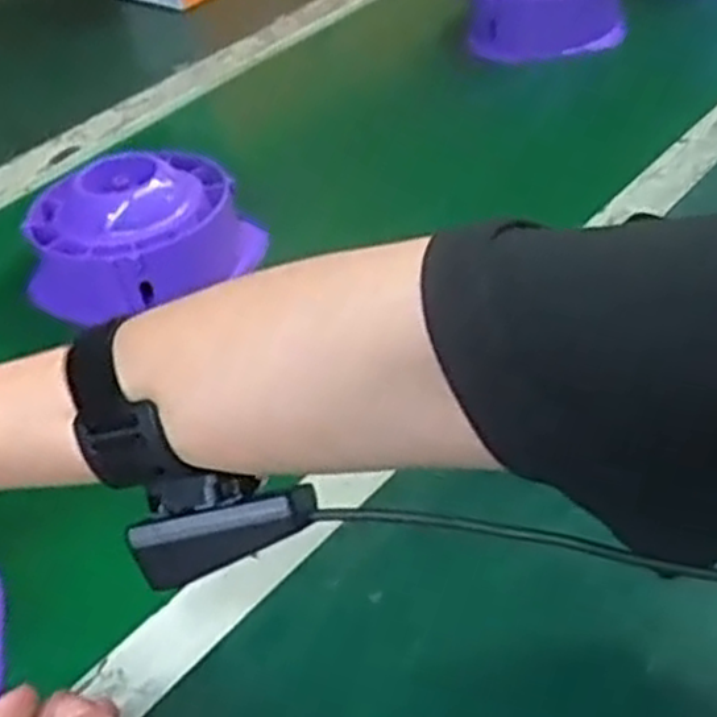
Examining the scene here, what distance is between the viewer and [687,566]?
363 millimetres

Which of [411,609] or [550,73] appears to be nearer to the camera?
[411,609]

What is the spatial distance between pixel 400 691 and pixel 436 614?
0.120ft

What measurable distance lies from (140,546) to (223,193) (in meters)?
0.324

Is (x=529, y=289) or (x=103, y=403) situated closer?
(x=529, y=289)

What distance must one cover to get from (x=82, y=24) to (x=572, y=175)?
0.548 m

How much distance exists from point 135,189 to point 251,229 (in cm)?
8.2

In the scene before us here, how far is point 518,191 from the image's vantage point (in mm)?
1234

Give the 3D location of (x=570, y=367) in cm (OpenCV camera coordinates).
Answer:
(6.7, 0.3, 31.6)

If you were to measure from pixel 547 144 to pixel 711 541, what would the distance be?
33.97 inches

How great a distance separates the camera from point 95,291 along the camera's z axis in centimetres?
63.5

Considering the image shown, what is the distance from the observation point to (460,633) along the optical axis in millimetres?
418

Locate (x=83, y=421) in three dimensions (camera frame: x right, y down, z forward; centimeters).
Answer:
(-9.6, 2.3, 36.8)

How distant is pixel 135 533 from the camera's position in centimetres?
39.6

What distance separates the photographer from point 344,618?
439 millimetres

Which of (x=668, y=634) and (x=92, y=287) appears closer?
(x=668, y=634)

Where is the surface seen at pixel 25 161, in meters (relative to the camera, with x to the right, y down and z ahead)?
(-0.251, -0.147, 0.820)

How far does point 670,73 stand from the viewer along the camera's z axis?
1.054 m

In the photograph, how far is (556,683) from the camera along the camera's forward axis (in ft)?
1.299

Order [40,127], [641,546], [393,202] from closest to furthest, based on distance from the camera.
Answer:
[641,546] < [40,127] < [393,202]

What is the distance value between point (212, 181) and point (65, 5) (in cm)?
47.9

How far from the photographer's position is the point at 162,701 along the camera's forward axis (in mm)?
420

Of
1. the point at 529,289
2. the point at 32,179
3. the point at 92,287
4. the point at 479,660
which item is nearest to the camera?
the point at 529,289
